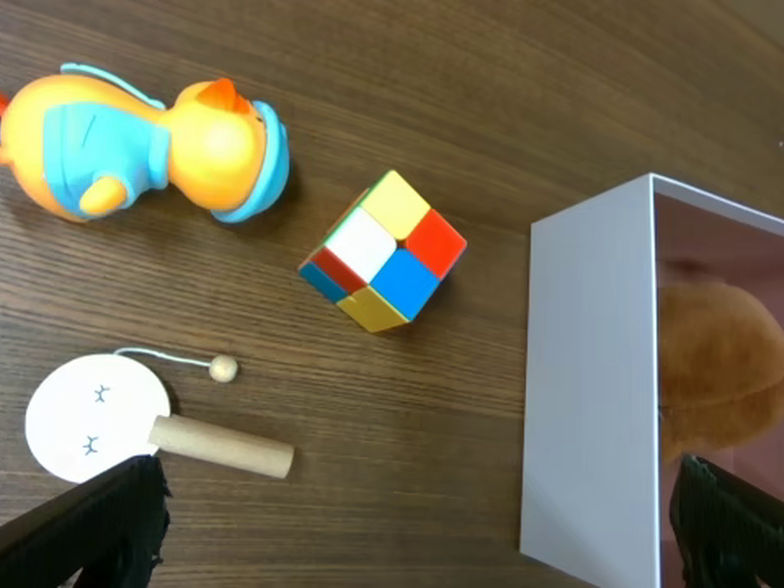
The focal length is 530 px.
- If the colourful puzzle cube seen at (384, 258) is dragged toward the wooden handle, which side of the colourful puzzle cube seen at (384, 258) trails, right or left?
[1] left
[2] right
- 2
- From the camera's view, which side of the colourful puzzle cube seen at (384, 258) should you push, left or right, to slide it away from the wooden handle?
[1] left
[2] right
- 1
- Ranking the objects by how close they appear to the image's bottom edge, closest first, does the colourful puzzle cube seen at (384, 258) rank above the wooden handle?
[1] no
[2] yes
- 1
